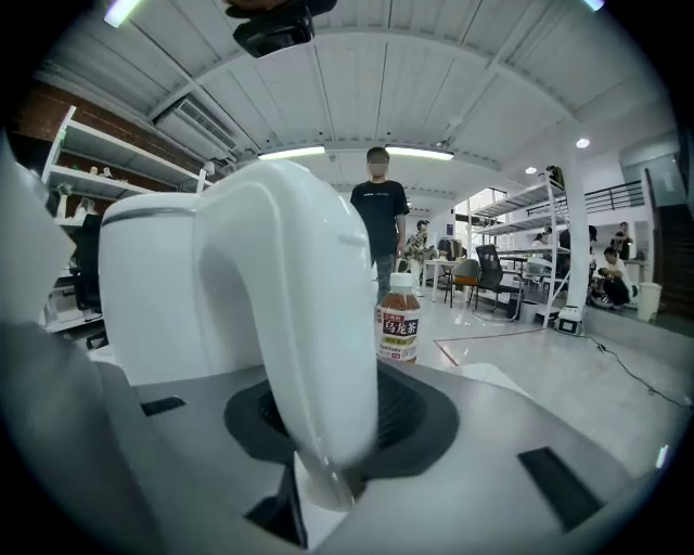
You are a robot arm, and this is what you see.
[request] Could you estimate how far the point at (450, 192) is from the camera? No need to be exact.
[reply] 412 cm
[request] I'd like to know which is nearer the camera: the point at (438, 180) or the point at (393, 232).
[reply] the point at (393, 232)
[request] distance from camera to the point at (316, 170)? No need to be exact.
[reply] 372 cm
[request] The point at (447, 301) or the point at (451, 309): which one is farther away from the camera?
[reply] the point at (447, 301)
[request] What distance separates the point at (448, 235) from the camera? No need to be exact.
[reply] 499 cm
